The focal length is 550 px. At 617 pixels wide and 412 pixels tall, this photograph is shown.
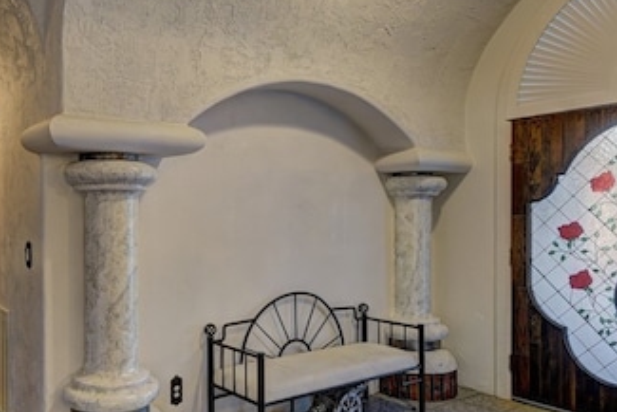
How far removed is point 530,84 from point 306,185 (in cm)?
169

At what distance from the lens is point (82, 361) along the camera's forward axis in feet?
8.56

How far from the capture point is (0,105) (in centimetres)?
310

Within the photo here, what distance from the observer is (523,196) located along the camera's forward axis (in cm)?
416

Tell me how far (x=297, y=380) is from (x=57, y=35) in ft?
7.11

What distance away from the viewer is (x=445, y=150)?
4218 mm

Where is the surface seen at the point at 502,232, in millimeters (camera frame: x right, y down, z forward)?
(1337, 187, 4261)

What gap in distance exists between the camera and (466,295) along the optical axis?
14.5 feet

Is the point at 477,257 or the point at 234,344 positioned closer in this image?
the point at 234,344

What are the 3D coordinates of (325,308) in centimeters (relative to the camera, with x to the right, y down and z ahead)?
(9, 72, 395)

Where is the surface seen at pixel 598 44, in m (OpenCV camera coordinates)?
(1.77, -1.02, 3.82)

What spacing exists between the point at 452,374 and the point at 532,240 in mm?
1110

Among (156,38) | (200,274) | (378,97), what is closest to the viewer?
(156,38)

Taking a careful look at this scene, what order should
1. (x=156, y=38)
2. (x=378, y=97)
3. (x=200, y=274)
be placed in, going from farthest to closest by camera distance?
(x=378, y=97) → (x=200, y=274) → (x=156, y=38)

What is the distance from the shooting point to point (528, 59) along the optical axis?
13.4 ft

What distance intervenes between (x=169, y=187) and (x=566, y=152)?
2.62m

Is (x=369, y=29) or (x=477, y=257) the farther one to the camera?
(x=477, y=257)

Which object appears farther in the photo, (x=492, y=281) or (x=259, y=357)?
(x=492, y=281)

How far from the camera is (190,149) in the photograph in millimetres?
2790

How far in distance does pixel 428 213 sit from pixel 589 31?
154 centimetres

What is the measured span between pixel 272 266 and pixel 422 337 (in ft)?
3.58

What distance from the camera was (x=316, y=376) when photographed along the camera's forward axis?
3.14 meters

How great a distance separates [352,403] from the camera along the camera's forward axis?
351cm
